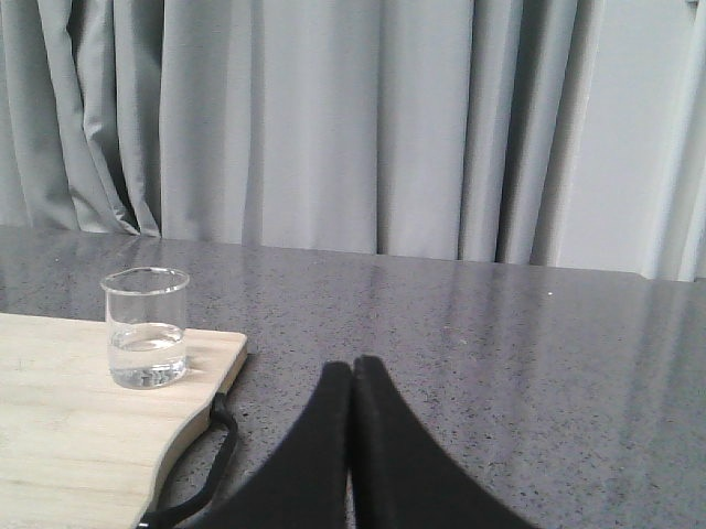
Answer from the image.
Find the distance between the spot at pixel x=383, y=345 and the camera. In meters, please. The camera is separated from the spot at pixel x=383, y=345 by 0.442 meters.
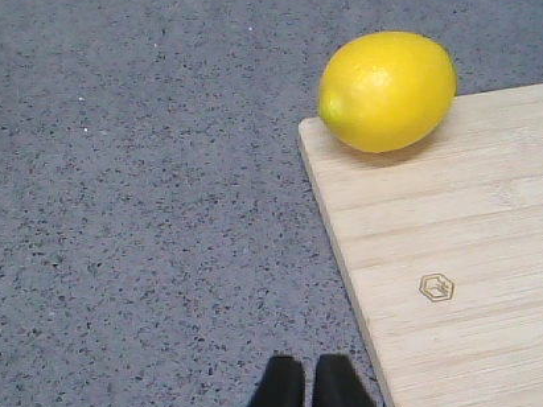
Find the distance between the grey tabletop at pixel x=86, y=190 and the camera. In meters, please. The camera is separated from the grey tabletop at pixel x=86, y=190 by 0.394 meters.
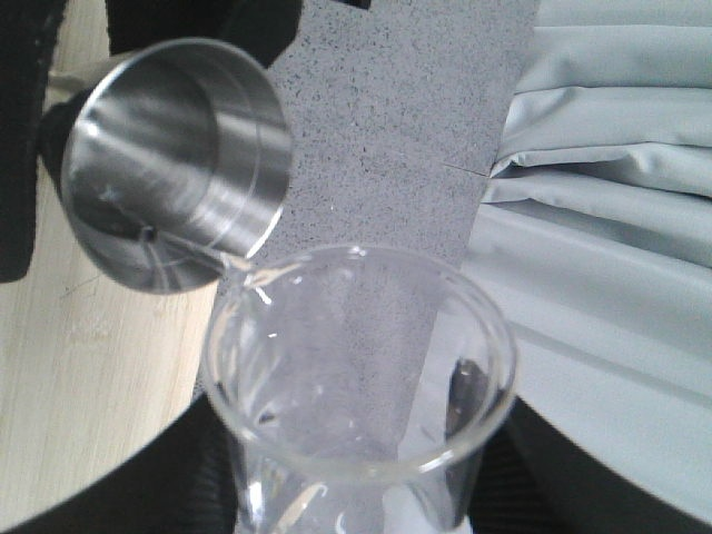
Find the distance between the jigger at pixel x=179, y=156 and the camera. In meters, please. The camera is separated from the jigger at pixel x=179, y=156 by 0.112 meters.
